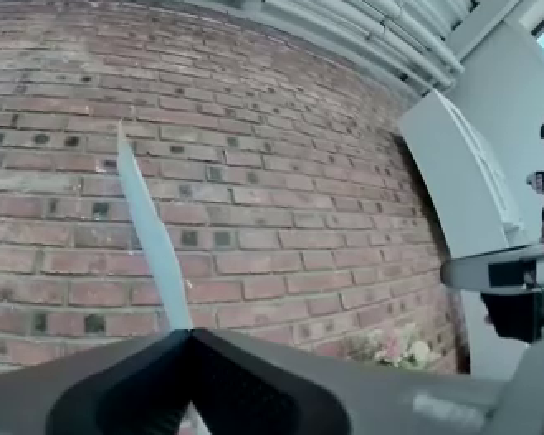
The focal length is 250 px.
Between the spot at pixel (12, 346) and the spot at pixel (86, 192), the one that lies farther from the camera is the spot at pixel (86, 192).
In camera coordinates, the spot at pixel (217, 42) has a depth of 87.8 centimeters.
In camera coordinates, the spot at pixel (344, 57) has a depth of 152.2 centimeters.
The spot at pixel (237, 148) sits 68.9 centimeters from the camera.
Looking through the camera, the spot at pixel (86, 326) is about 34.2 centimeters away.
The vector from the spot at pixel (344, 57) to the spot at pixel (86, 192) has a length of 173.0 centimeters.
